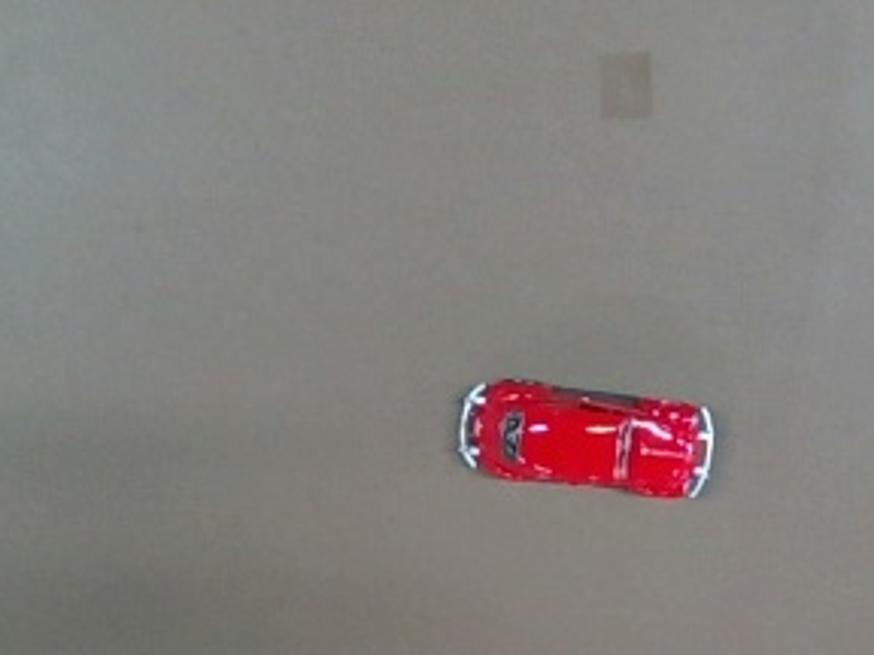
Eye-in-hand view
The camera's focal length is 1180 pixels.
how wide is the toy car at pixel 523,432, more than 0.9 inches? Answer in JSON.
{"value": true}
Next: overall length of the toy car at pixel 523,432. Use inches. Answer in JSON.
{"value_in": 5}
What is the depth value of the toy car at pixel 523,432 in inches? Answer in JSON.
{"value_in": 21}
